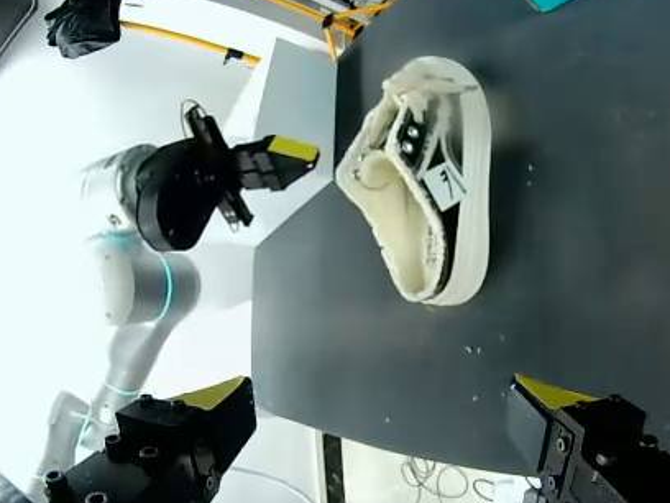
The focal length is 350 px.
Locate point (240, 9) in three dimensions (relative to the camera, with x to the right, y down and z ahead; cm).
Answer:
(-66.4, -154.1, 177.5)

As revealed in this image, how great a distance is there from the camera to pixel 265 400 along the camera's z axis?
2.244ft

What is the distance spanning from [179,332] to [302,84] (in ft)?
4.254

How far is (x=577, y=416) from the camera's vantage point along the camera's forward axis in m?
0.056

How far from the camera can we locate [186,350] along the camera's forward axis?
146.3 cm

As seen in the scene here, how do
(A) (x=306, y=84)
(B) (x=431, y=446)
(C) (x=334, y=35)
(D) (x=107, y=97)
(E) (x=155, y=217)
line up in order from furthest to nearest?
1. (C) (x=334, y=35)
2. (D) (x=107, y=97)
3. (A) (x=306, y=84)
4. (B) (x=431, y=446)
5. (E) (x=155, y=217)

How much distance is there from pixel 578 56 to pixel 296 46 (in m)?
0.532

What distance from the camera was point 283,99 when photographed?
0.537m

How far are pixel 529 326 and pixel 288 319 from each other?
45.5 centimetres

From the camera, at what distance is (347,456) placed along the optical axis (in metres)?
1.623

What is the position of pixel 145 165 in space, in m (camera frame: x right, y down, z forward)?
(-0.195, -0.087, 0.308)

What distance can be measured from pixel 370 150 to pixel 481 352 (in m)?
0.200

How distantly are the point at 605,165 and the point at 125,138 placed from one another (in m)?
1.918

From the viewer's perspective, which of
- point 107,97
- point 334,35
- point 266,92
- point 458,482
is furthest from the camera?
point 334,35

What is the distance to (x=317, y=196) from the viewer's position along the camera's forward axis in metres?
0.585

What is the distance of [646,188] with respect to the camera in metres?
0.159

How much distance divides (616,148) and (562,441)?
0.227 meters

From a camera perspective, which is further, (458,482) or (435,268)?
(458,482)

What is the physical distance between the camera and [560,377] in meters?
0.196

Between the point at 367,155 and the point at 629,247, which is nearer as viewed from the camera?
the point at 629,247

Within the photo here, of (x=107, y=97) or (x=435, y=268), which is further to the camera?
(x=107, y=97)

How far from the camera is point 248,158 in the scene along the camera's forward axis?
0.284m

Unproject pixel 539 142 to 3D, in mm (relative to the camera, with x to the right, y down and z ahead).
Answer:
(166, -93, 241)
